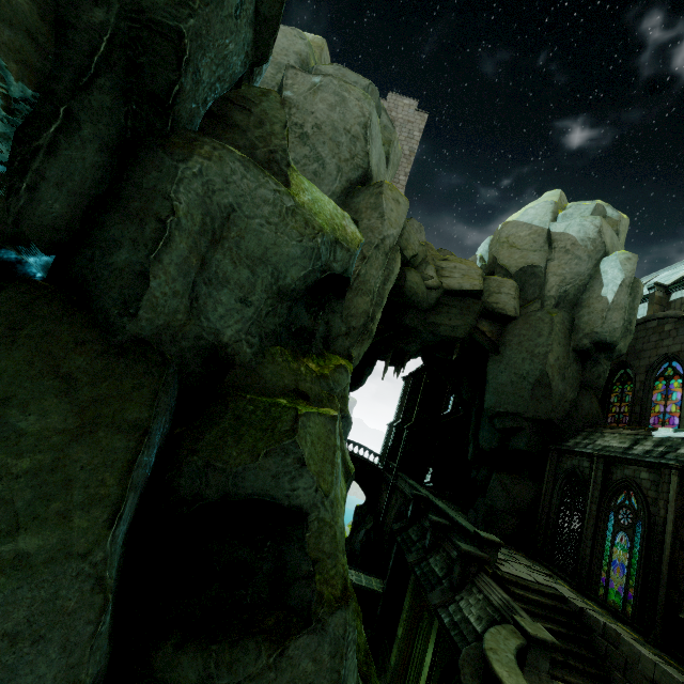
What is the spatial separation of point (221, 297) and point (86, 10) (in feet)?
10.2

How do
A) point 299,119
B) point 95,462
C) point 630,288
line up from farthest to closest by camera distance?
1. point 630,288
2. point 299,119
3. point 95,462

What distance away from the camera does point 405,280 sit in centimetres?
1864

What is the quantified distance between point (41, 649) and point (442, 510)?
20.0 m

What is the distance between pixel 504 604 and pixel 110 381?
1438 cm

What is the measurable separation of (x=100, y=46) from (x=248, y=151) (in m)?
2.42

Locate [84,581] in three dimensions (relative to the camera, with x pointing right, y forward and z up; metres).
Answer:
(-2.14, 2.84, -2.00)

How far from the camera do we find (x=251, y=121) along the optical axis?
19.5ft

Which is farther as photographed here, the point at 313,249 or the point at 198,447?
the point at 313,249

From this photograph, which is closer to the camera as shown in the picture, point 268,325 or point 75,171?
point 75,171

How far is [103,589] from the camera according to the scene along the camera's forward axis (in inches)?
115

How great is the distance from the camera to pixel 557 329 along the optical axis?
19.0m

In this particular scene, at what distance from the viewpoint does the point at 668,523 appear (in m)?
11.6

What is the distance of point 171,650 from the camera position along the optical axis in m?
3.41

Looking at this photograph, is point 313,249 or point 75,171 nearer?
point 75,171

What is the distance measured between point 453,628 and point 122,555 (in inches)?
525

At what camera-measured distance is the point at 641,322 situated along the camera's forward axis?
20578 mm

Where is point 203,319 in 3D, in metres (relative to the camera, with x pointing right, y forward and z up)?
(-1.88, 4.64, 0.31)

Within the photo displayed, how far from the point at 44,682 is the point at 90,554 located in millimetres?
835

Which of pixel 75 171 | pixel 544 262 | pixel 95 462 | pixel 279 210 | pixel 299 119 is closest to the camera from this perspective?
pixel 95 462

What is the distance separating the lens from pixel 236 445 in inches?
154

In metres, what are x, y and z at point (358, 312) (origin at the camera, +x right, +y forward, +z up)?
(0.46, 9.55, 0.82)

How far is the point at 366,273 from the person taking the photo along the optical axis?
9.44m
